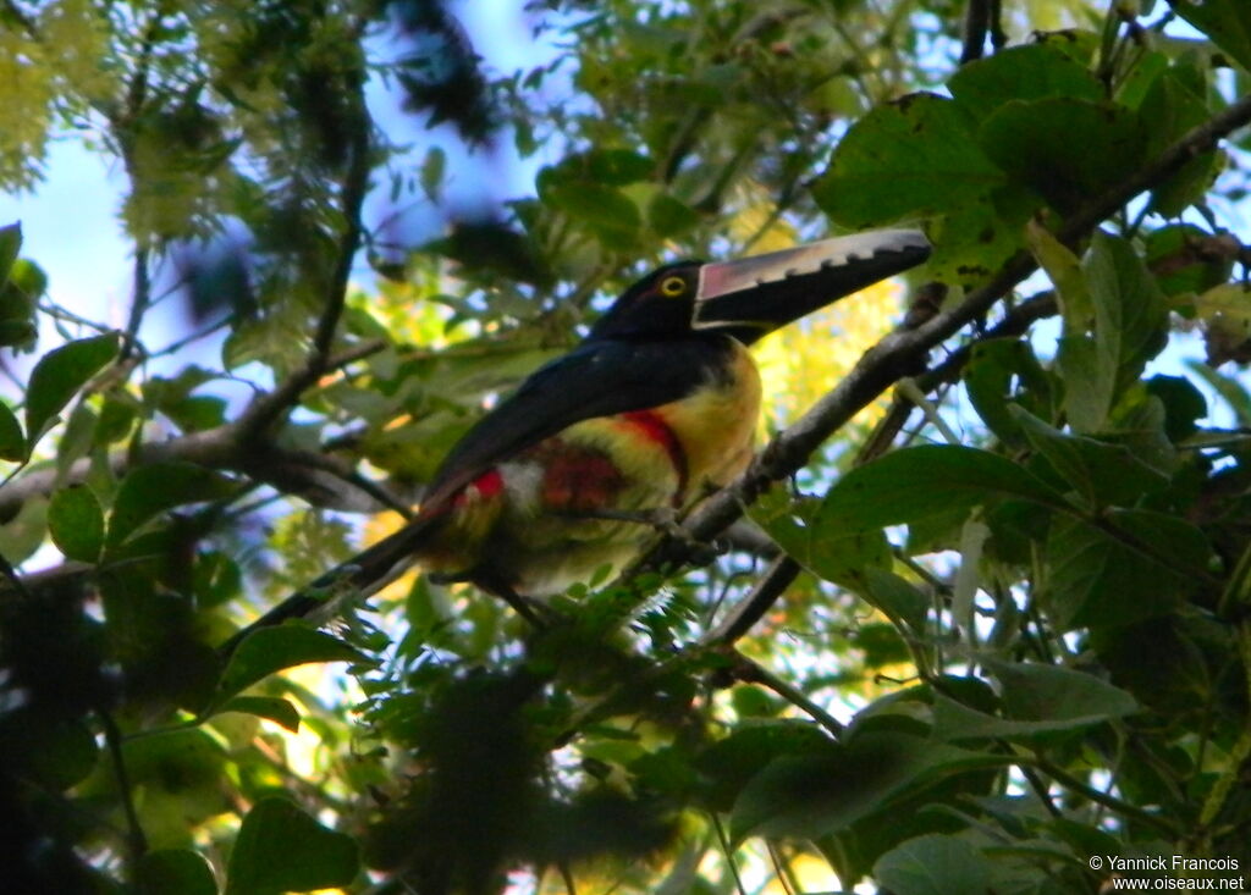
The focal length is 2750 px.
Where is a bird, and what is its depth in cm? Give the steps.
Location: (612, 430)
Edge pixels: (226, 645), (913, 230)
Size in the image = √((913 - 226)² + (645 - 230)²) = 803 px
Real size ≈ 37.0 cm
Depth = focal length × real size / size in the image = 2750 × 37.0 / 803 = 126.7 cm
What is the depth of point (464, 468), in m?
1.209
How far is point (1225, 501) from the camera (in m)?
0.812
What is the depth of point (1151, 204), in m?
0.856
